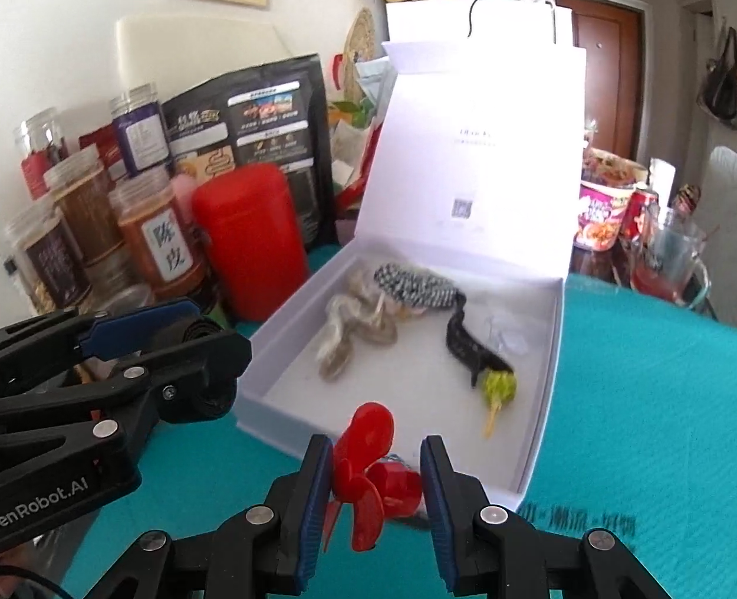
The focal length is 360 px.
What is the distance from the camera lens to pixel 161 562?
4.9 cm

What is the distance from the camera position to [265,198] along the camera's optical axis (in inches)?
12.62

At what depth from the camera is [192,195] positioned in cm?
32.5

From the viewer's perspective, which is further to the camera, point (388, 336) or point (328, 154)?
point (328, 154)

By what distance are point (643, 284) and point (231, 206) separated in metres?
0.456

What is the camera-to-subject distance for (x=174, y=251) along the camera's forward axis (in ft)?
0.940

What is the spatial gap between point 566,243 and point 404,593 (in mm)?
307

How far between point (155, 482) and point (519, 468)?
282 millimetres

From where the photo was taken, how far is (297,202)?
1.422 feet

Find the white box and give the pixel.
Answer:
(538, 419)

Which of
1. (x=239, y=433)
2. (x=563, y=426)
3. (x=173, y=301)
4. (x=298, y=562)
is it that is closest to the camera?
(x=298, y=562)

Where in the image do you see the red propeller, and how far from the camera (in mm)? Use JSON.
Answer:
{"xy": [364, 475], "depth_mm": 94}

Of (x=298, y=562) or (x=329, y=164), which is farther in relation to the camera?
(x=329, y=164)

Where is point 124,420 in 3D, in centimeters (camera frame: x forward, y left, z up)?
(7.5, 6.4, -2.9)

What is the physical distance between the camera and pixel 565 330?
0.316 meters

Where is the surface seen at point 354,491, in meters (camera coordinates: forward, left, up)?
(0.088, 0.004, -0.052)

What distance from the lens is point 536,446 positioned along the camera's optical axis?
17.3 cm

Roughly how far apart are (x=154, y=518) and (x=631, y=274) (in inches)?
22.33

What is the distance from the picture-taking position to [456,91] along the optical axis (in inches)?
14.06
